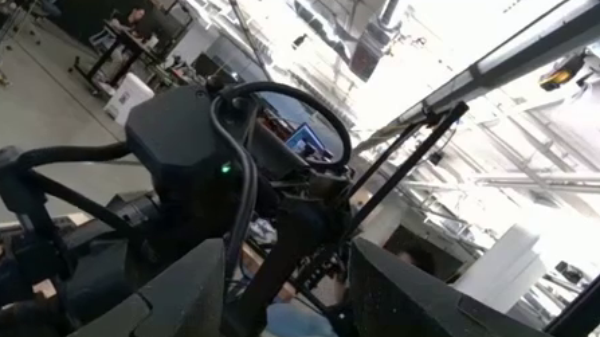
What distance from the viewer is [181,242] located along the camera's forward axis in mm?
286

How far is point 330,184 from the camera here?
1.661 feet

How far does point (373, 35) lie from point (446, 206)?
7.465ft

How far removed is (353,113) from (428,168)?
1.131 meters

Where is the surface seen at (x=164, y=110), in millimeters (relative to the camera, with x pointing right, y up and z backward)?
(-78, 33, -245)

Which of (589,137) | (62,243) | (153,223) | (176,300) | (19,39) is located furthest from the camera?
(19,39)

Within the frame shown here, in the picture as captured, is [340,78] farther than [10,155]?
Yes

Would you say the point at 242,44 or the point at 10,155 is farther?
the point at 242,44

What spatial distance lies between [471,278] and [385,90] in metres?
2.351

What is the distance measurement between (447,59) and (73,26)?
13.958 ft

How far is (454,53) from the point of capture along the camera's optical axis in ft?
12.932

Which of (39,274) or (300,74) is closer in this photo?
(39,274)

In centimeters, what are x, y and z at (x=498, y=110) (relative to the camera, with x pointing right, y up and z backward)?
(186.3, 54.3, -434.9)

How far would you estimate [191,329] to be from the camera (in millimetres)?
65

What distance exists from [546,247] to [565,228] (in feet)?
0.851

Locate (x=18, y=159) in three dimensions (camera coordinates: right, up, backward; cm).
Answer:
(-15.3, 0.5, -22.0)

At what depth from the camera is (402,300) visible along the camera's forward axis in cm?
7.7

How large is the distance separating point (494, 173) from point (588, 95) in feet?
5.666

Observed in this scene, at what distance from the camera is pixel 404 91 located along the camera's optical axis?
5332 millimetres

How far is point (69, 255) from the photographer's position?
244mm

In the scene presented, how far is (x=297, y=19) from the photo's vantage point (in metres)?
5.425

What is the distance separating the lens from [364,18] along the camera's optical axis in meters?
4.970

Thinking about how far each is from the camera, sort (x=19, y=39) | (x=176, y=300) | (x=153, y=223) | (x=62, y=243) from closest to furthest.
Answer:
1. (x=176, y=300)
2. (x=62, y=243)
3. (x=153, y=223)
4. (x=19, y=39)
